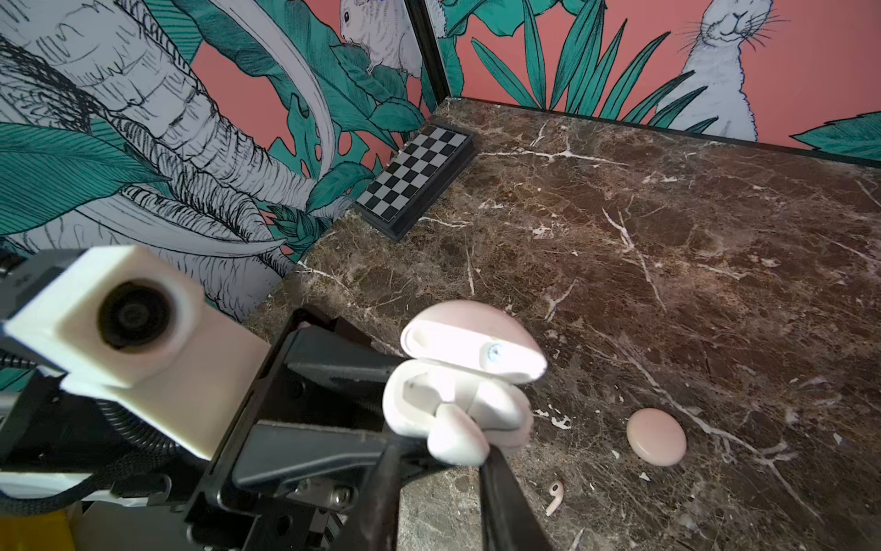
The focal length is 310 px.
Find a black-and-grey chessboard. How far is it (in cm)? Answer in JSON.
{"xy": [420, 173], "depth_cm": 59.2}
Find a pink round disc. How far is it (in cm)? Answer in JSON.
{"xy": [656, 435], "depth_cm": 30.4}
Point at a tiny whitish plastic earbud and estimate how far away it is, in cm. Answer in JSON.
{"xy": [555, 490], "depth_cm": 32.6}
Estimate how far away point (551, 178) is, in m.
0.528
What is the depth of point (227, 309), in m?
0.626
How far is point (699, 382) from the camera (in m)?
0.329
